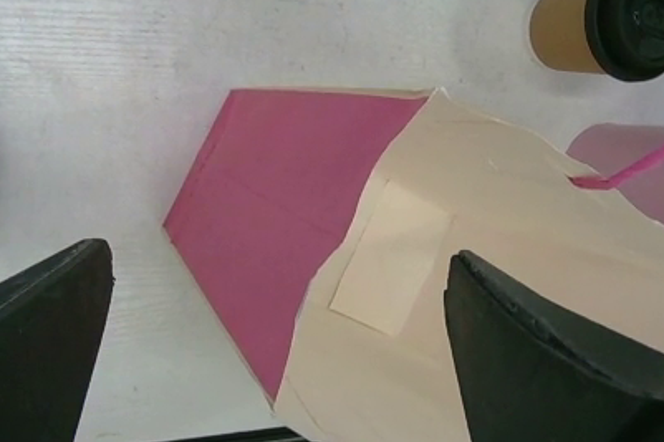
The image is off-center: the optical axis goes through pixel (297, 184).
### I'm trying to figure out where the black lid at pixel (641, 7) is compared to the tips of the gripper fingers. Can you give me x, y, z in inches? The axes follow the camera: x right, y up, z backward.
(9.4, 5.4, -11.4)

